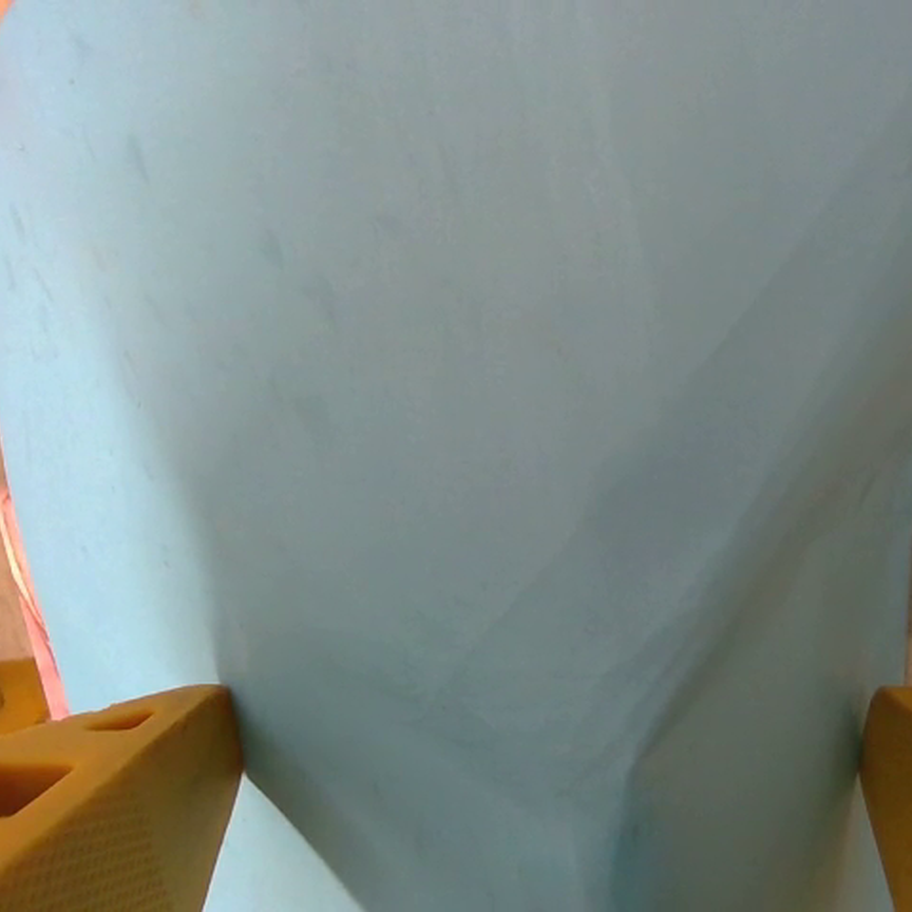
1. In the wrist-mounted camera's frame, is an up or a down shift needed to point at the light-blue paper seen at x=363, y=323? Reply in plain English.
Move up in the image.
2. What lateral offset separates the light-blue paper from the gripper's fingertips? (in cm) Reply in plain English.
That's 2.1 centimeters to the left.
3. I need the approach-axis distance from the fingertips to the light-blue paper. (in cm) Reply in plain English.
Around 1.0 centimeters forward.
